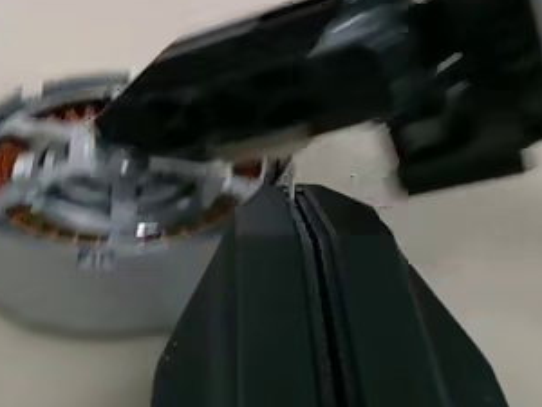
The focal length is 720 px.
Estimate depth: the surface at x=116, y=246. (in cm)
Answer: 15.7
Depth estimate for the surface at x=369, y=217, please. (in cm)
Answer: 8.3
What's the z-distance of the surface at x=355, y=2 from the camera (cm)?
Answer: 12.6
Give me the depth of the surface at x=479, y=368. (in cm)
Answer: 6.8
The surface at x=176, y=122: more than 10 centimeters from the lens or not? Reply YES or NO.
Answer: YES.
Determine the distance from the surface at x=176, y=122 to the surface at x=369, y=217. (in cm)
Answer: 8.1
